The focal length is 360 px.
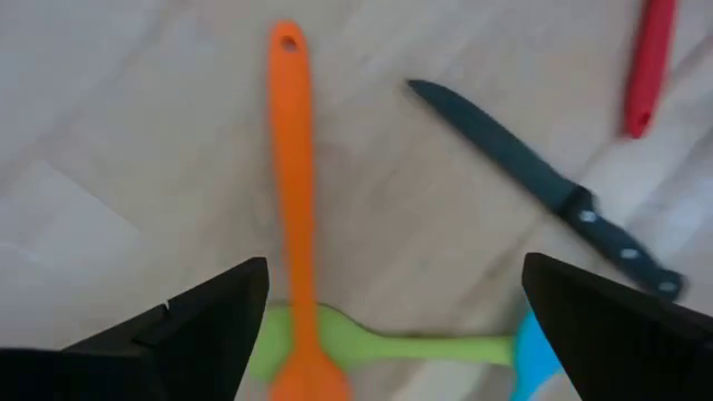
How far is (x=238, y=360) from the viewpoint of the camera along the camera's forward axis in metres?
0.088

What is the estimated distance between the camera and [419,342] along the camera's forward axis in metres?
0.191

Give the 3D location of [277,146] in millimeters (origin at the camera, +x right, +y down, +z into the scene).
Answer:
(-34, -24, 152)

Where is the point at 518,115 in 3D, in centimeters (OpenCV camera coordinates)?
(8.0, -4.5, 18.0)

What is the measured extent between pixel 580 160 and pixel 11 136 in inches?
10.13

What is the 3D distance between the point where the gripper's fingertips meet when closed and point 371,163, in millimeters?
70

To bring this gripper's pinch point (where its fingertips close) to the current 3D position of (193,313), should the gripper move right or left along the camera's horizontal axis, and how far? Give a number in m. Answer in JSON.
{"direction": "left", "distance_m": 0.043}

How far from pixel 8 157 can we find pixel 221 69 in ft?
0.282

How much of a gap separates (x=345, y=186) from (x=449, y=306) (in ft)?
0.288

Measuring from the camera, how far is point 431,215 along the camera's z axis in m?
0.180

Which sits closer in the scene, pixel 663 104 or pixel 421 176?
pixel 421 176

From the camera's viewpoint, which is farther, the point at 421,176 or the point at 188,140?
the point at 421,176

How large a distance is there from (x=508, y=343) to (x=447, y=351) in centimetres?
3.7

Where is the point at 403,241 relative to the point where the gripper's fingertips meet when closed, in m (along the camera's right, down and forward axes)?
(0.012, -0.001, 0.070)

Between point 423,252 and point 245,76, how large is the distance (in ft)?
0.381

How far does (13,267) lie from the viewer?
0.144m

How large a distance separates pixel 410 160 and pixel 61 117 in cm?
14.3

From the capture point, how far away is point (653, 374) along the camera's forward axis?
64 millimetres

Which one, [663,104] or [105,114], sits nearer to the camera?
[105,114]

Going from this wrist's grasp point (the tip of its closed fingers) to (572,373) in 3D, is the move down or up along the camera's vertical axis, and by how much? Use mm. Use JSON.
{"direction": "down", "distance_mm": 22}

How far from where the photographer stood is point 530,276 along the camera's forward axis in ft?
0.338

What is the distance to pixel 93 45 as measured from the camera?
134 mm

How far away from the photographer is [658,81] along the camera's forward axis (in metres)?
0.187

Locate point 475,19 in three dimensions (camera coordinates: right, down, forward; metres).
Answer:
(0.053, -0.085, 0.165)

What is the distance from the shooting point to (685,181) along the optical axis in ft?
0.698
